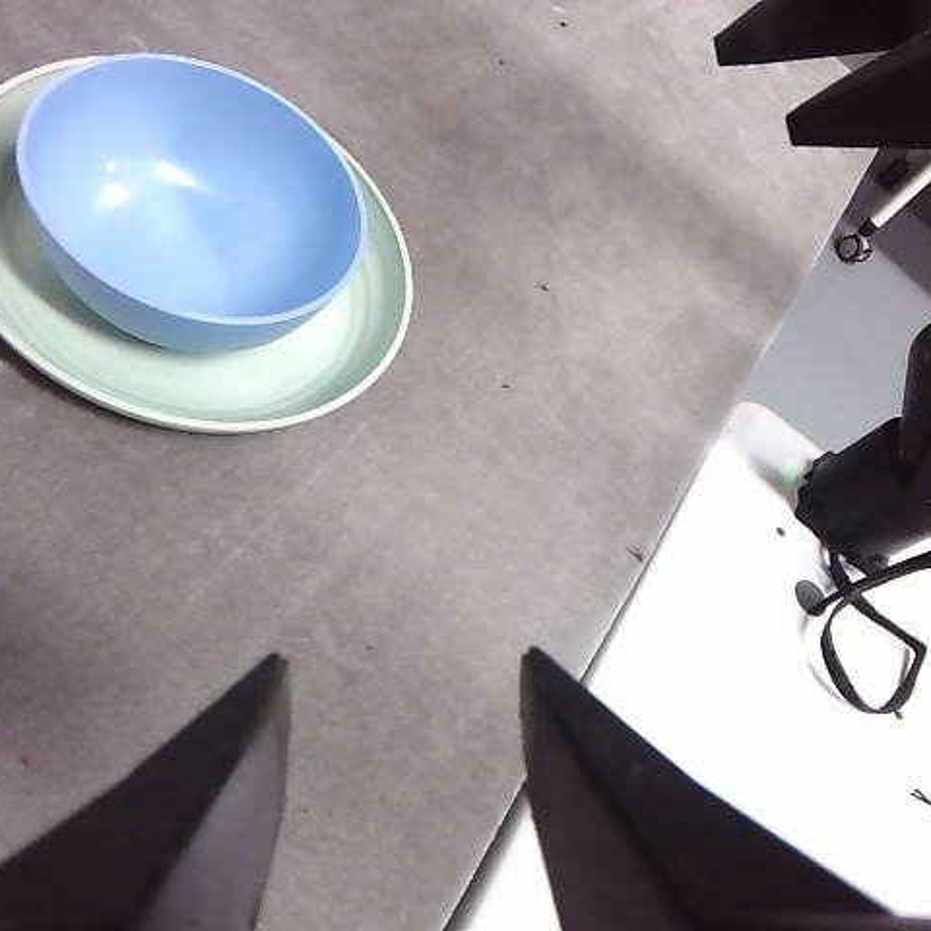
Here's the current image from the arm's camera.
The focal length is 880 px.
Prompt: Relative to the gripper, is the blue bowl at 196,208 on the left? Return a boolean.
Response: true

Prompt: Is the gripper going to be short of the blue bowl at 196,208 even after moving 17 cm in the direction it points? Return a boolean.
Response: true

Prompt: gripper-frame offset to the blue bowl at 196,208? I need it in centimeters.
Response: 9.9 cm left, then 4.0 cm up, then 32.0 cm forward

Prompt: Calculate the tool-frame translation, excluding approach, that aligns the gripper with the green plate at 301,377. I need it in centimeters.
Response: 4.9 cm left, then 3.0 cm down

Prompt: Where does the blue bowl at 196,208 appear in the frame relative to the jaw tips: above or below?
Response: above

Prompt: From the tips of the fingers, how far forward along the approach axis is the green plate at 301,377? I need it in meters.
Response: approximately 0.279 m

